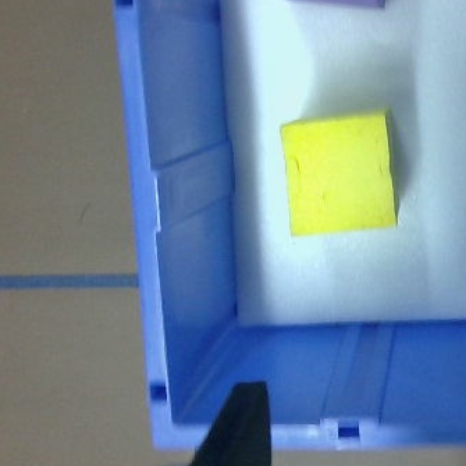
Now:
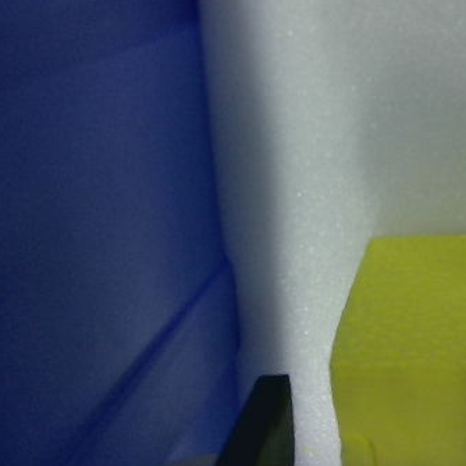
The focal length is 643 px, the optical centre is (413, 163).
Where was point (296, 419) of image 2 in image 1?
[267, 233]
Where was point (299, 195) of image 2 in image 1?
[267, 105]
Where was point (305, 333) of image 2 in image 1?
[271, 180]
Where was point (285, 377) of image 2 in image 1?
on the gripper
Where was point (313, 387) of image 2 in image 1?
[275, 212]
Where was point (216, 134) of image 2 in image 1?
[228, 78]
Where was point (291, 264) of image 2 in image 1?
[264, 142]
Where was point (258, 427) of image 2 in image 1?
on the gripper
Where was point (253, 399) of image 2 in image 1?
on the gripper
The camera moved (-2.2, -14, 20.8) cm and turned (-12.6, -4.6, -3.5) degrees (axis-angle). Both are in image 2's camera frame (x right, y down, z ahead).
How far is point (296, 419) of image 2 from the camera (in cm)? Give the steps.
In image 1: (267, 233)
Lens distortion: small
Without the rotation = (267, 233) rotated by (12.6, 4.6, 3.5) degrees = (321, 84)
Shift in y = 84 - 419 = -335 px
Pixels from centre = 84 - 163 = -79 px
Depth = (focal length * move down - pixels from centre * move ahead) / shift = (643 * (-14) - (-79) * 20.8) / (-335) = (-9002 - (-1643.2)) / (-335) = -7358.8 / (-335) = 22.0 cm
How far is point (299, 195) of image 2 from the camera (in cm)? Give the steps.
In image 1: (267, 105)
Lens distortion: small
Without the rotation = (267, 105) rotated by (12.6, 4.6, 3.5) degrees = (323, -49)
Shift in y = -49 - 195 = -244 px
Pixels from centre = -49 - 163 = -212 px
Depth = (focal length * move down - pixels from centre * move ahead) / shift = (643 * (-14) - (-212) * 20.8) / (-244) = (-9002 - (-4409.6)) / (-244) = -4592.4 / (-244) = 18.8 cm
